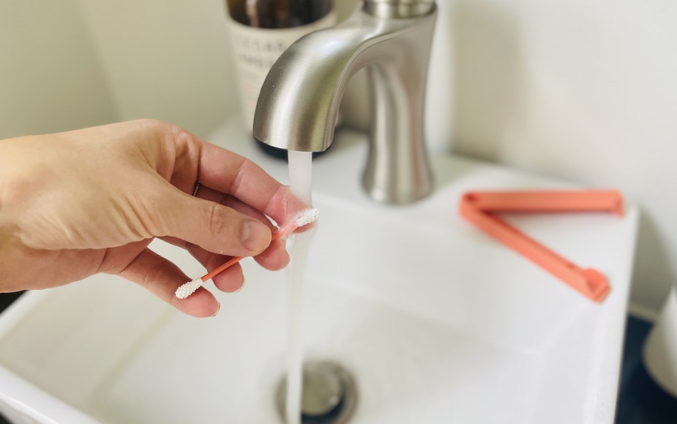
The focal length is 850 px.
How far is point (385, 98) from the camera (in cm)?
39.0
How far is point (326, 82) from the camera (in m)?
0.313
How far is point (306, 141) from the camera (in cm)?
31.1
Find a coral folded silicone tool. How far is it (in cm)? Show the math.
Position in the image: (531, 247)
Opposite edges: (464, 194), (609, 286)
Span in the image = sqrt((609 - 464)^2 + (286 - 194)^2) = 172 px
Physical span ≈ 8.2 cm
Depth = focal length * physical span / span in the image = 850 * 8.2 / 172 = 40.5 cm
